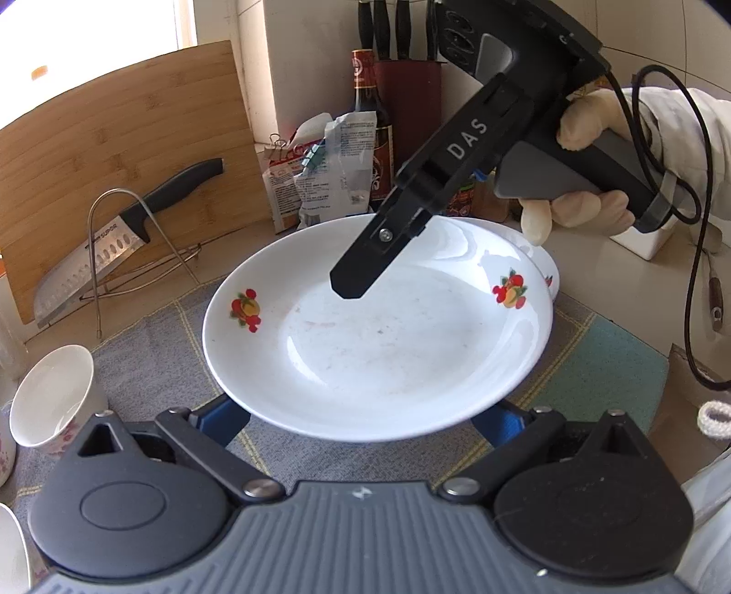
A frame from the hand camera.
1. How far is the white plate seen at (379,347) from me, looking through this camera? Tell me briefly. Don't guess: give "N/A" if it isn't shown.
About 17.1 cm.
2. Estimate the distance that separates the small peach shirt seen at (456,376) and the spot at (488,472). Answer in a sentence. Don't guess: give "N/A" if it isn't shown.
N/A
3. Camera-to-spot at (548,158) range? Tell me briefly.
Close to 15.5 cm.
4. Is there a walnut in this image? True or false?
False
5. Where in the image can you see the sauce bottle? Don't guess: give "N/A" if it isn't shown.
(384,160)
